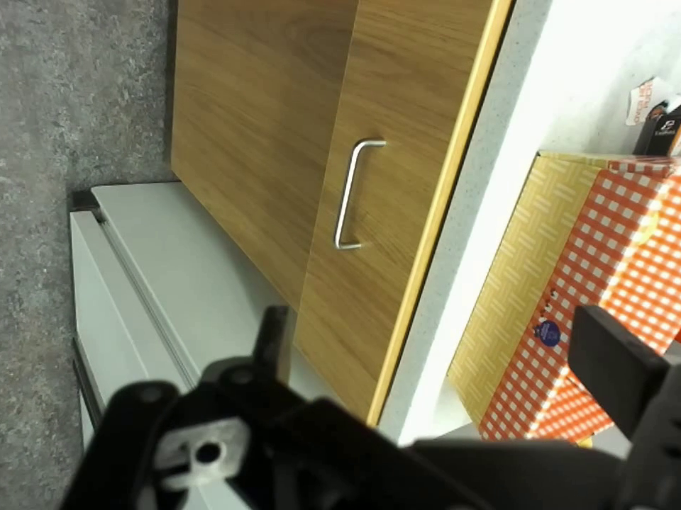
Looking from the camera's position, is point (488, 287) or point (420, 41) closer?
point (420, 41)

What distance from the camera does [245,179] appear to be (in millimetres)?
747

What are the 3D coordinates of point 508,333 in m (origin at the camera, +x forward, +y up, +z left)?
(0.425, -0.063, -0.136)

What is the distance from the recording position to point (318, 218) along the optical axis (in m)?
0.54

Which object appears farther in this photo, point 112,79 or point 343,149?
point 112,79

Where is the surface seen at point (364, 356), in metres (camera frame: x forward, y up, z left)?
(0.509, -0.099, -0.023)

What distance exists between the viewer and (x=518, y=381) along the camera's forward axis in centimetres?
41.0

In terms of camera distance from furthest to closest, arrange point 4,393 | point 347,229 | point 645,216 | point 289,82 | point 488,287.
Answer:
1. point 4,393
2. point 289,82
3. point 347,229
4. point 488,287
5. point 645,216

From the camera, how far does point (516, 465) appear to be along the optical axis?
0.09 m

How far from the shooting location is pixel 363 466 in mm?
82

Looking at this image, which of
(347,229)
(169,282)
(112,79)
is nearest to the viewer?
(347,229)

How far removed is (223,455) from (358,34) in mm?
421

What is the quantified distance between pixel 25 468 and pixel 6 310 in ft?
1.61

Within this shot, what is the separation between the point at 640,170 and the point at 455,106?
0.13m

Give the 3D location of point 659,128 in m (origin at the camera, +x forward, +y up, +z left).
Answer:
(0.465, 0.111, -0.280)

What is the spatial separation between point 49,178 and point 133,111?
0.21 meters

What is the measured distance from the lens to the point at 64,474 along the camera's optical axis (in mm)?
1376

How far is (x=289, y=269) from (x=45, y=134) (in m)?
0.63

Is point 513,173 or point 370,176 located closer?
point 513,173

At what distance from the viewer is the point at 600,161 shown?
1.138 feet

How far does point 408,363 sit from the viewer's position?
0.48m

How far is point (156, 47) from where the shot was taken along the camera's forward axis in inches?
39.53

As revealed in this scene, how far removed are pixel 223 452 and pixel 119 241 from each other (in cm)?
85.8
